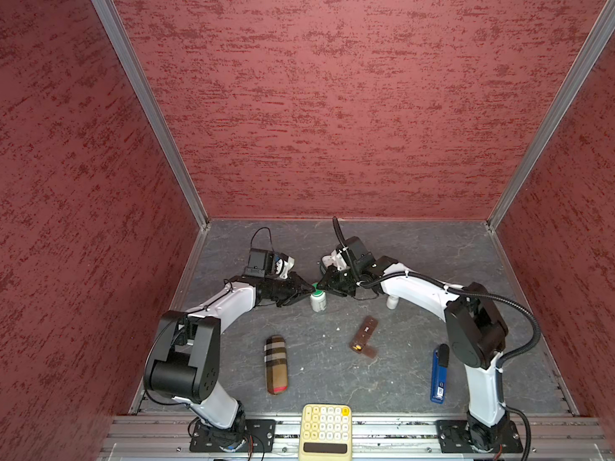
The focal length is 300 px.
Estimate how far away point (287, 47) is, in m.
0.781
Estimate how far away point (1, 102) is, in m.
0.516
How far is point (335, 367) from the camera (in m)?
0.872
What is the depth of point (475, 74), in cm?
83.2
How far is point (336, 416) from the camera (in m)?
0.773
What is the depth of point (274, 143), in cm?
100.1
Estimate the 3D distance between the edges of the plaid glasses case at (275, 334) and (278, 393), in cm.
15.9
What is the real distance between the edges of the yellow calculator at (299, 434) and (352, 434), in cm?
12.9
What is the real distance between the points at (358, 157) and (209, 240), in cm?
65.8
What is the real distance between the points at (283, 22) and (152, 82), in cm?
41.9
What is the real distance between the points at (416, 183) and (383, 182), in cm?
12.1
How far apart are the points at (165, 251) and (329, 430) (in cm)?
75.6
